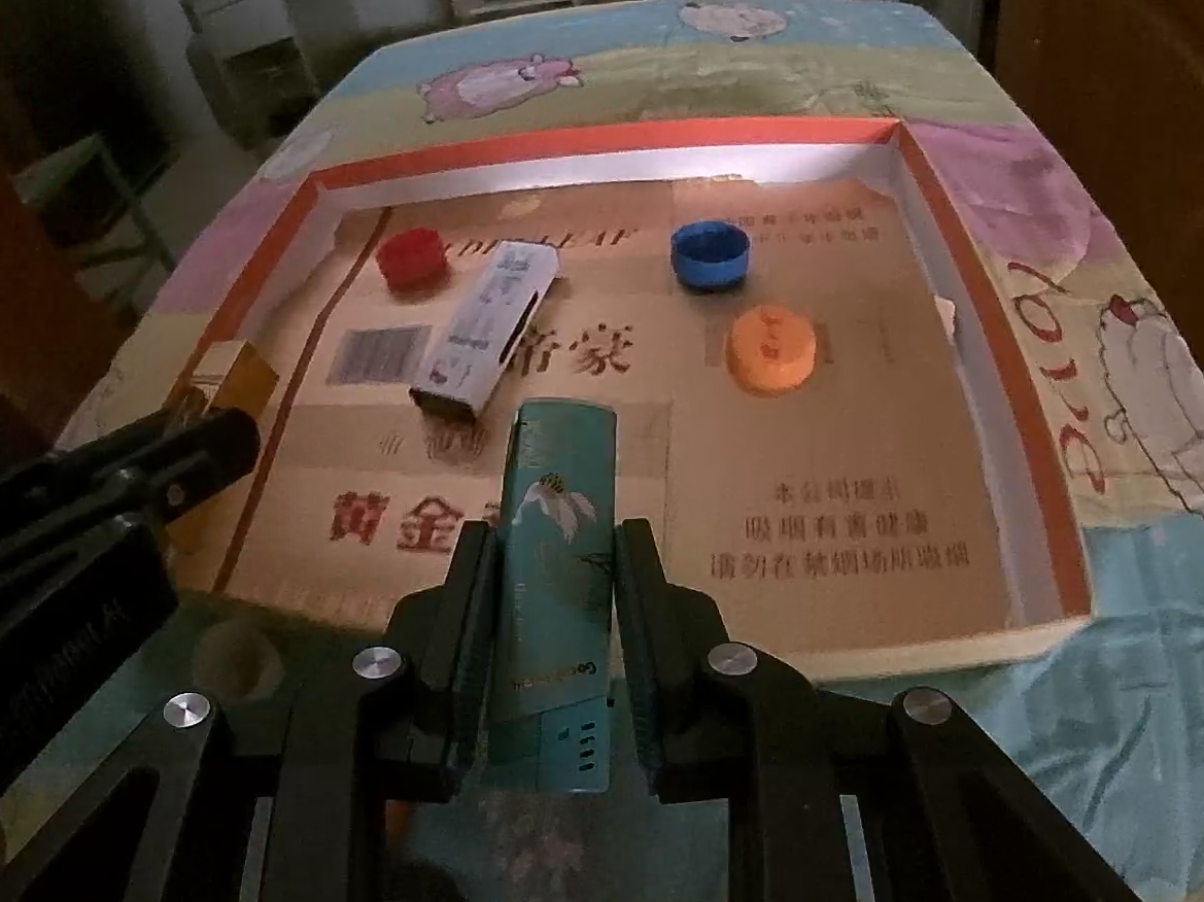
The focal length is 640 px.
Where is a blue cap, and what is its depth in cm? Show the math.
Location: (706, 252)
Edges: (671, 255), (748, 255)
Size in pixels = 748 - 671 = 77 px
Physical size ~ 2.9 cm
Distance = focal length * physical size / size in pixels = 640 * 2.9 / 77 = 24.1 cm
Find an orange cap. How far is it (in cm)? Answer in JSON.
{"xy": [768, 345], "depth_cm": 19.5}
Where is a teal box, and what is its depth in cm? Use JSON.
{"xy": [551, 666], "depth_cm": 10.4}
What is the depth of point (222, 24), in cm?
153.2
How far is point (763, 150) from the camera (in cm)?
26.7
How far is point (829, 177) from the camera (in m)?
0.266
